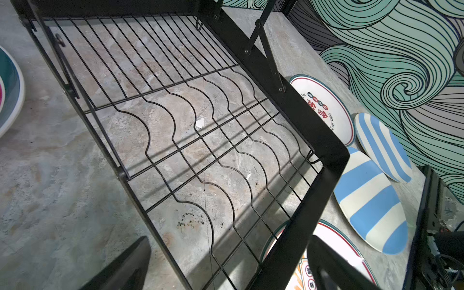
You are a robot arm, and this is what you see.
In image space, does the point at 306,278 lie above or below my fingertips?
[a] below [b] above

a

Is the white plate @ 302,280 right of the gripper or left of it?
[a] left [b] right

b

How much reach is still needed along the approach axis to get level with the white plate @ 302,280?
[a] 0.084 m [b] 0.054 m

b

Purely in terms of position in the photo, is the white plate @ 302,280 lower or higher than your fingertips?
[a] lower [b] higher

a

